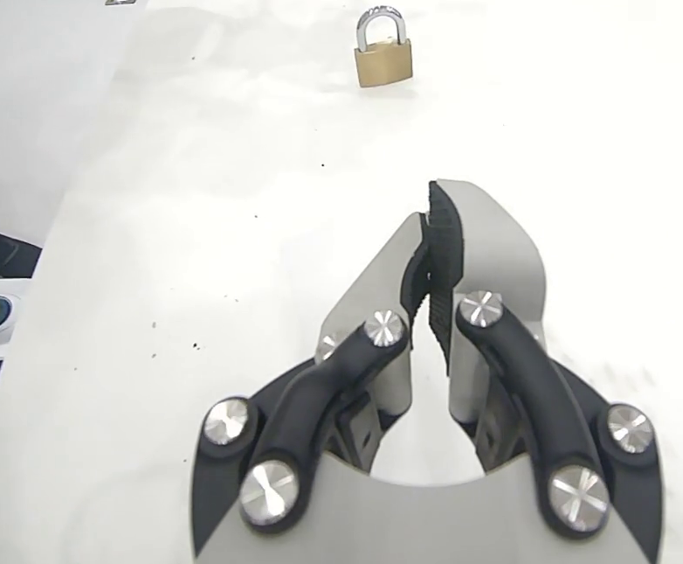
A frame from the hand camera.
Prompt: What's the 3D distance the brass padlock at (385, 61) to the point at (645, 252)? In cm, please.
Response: 23.4 centimeters

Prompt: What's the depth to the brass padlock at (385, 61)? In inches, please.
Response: 12.2 inches

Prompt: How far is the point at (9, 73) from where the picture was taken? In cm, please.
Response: 183.4 centimeters

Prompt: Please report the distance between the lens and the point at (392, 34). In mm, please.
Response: 358 millimeters

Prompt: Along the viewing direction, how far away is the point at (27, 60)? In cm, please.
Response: 185.8 centimeters

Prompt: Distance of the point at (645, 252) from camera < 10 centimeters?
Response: No

